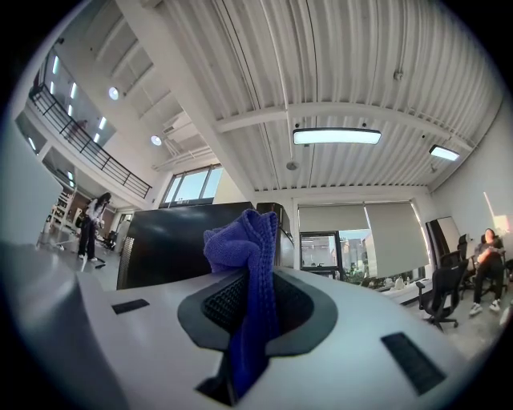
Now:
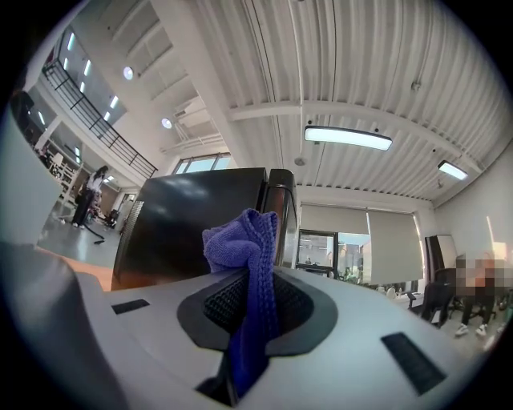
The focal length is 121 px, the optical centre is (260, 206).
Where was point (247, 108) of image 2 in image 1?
[233, 118]
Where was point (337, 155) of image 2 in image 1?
[328, 155]
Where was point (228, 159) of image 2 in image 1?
[220, 170]
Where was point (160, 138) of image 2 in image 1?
[151, 156]
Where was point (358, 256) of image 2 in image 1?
[362, 250]
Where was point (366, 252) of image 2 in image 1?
[369, 245]
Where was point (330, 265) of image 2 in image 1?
[335, 263]
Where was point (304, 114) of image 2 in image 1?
[290, 118]
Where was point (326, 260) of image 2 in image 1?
[330, 258]
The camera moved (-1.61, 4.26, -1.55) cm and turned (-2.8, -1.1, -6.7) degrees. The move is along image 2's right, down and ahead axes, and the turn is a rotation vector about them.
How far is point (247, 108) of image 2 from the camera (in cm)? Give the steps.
Match in image 1: (233, 118)
Lens distortion: too large to triangulate
Depth ≈ 137.2 cm
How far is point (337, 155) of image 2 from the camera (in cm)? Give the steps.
Match in image 1: (328, 155)
Lens distortion: too large to triangulate
Depth ≈ 188.9 cm
